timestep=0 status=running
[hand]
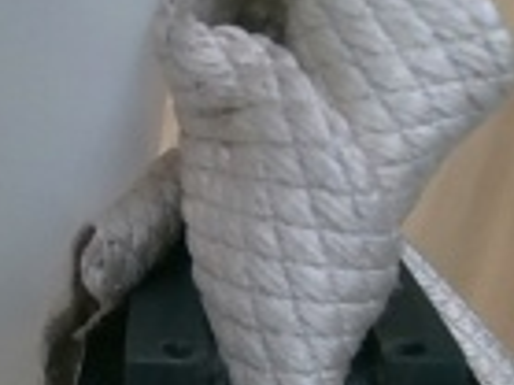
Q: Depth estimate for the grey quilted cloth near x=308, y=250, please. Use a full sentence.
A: The z-distance from the camera to the grey quilted cloth near x=308, y=250 is 7.7 cm.
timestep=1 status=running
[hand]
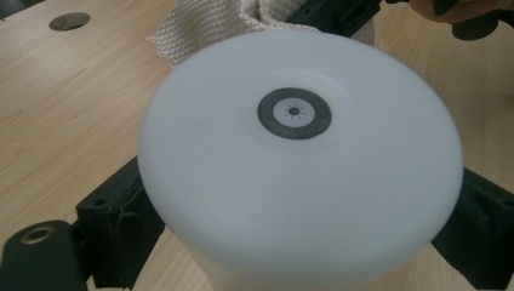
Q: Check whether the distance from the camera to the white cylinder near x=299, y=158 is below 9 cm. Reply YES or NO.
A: YES.
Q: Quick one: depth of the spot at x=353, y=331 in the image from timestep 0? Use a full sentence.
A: The distance between the lens and the spot at x=353, y=331 in the image from timestep 0 is 8.1 cm.
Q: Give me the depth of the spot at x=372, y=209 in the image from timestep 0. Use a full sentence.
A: The spot at x=372, y=209 in the image from timestep 0 lies at roughly 7.8 cm from the camera.
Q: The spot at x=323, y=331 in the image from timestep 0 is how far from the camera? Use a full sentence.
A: From where the picture was taken, the spot at x=323, y=331 in the image from timestep 0 is about 7.9 cm away.
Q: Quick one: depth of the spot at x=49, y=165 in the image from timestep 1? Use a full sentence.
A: The estimated depth of the spot at x=49, y=165 in the image from timestep 1 from the camera is 20.4 cm.
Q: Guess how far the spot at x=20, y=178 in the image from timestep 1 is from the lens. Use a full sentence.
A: Measured from the camera, the spot at x=20, y=178 in the image from timestep 1 is 19.7 cm away.
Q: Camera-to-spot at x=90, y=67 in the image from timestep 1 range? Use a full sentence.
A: As far as I can tell, the spot at x=90, y=67 in the image from timestep 1 is 28.1 cm from the camera.
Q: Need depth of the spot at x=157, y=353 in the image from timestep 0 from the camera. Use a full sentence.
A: The camera is separated from the spot at x=157, y=353 in the image from timestep 0 by 7.5 cm.
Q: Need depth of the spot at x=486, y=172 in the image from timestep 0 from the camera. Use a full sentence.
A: The distance between the camera and the spot at x=486, y=172 in the image from timestep 0 comes out to 20.5 cm.
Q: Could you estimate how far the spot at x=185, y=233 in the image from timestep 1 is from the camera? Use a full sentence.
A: From where the picture was taken, the spot at x=185, y=233 in the image from timestep 1 is about 5.1 cm away.
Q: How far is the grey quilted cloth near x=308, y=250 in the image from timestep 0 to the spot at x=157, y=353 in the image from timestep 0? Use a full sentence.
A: In the real scene, the grey quilted cloth near x=308, y=250 in the image from timestep 0 and the spot at x=157, y=353 in the image from timestep 0 are separated by 1.7 cm, point to point.
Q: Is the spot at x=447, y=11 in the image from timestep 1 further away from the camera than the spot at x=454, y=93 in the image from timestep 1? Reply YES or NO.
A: NO.
